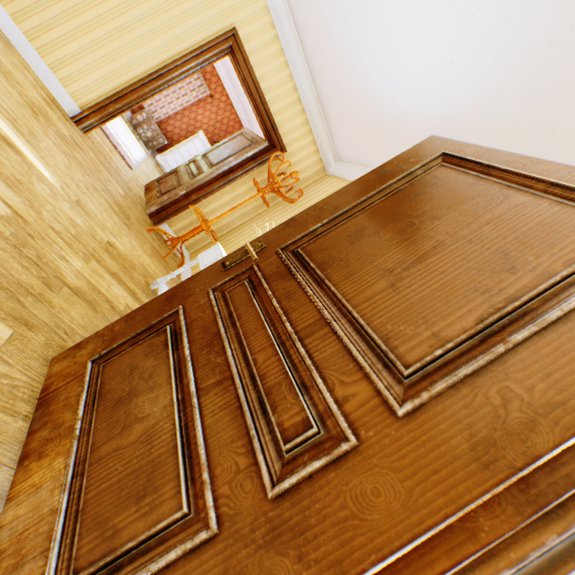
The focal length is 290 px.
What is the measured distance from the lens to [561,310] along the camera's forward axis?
2.31 ft

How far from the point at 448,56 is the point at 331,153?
275 cm

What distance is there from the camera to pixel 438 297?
86 cm

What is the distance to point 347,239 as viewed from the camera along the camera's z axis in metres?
1.19

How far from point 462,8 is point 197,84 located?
8.54 m

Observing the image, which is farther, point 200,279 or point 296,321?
point 200,279

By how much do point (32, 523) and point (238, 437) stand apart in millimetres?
691

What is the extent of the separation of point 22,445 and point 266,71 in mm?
4854

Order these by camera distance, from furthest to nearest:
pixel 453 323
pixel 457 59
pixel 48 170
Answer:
pixel 48 170, pixel 457 59, pixel 453 323

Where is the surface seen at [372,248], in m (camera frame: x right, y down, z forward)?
(0.32, -0.15, 1.10)

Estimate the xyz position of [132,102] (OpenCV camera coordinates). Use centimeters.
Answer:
(-206, -246, 382)

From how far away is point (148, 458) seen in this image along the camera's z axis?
0.85 metres

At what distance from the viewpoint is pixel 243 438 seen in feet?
2.61

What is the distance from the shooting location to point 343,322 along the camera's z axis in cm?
94

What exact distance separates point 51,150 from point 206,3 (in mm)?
2742

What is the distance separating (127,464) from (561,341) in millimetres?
1211

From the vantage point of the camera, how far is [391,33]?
8.50ft

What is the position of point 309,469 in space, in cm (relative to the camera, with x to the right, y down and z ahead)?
(5, 43, 68)

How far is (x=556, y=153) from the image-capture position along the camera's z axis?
1.92m

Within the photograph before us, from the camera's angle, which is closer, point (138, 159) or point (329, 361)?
point (329, 361)

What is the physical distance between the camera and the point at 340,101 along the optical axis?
12.9ft

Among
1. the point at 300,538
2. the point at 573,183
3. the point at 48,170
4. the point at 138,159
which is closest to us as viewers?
the point at 300,538

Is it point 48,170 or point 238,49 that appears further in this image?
point 238,49
